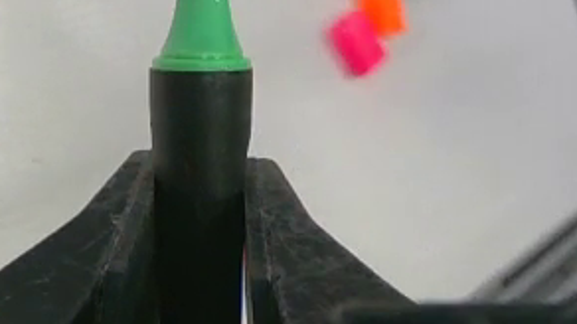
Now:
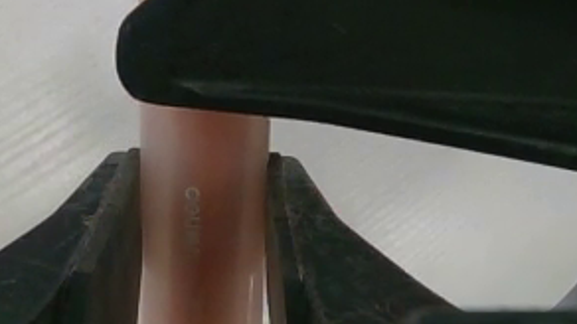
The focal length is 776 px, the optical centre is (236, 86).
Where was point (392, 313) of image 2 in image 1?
on the gripper
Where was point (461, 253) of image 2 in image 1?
hidden
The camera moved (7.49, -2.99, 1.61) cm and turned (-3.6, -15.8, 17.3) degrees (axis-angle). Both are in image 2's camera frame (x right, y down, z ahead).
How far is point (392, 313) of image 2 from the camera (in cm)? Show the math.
Match in image 1: it moves with the camera, so can't triangulate
Depth ~ 7.6 cm
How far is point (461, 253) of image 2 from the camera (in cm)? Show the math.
Match in image 1: hidden, so can't triangulate
Depth ~ 34.4 cm
